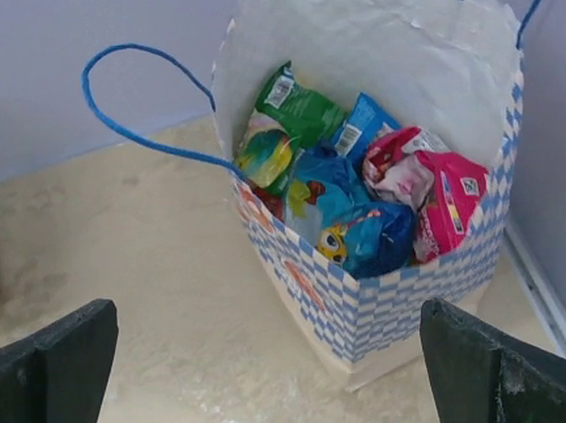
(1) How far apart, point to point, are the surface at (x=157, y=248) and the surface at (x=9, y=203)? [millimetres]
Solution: ~239 mm.
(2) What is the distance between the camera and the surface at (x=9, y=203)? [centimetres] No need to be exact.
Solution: ~70 cm.
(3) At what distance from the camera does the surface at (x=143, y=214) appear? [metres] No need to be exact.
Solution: ~0.66 m.
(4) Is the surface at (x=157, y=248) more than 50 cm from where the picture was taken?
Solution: Yep.
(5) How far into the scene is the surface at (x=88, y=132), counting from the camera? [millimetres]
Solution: ~718 mm.
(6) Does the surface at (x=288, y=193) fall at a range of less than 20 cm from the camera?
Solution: Nope.
